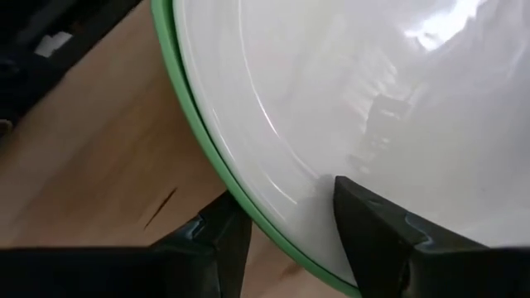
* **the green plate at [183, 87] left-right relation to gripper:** Left.
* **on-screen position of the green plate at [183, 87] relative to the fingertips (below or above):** Above.
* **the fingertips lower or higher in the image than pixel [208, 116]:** Lower.
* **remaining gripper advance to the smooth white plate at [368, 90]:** 0.02 metres.
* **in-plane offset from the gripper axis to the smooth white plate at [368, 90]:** 0.03 metres to the right; 0.04 metres up.
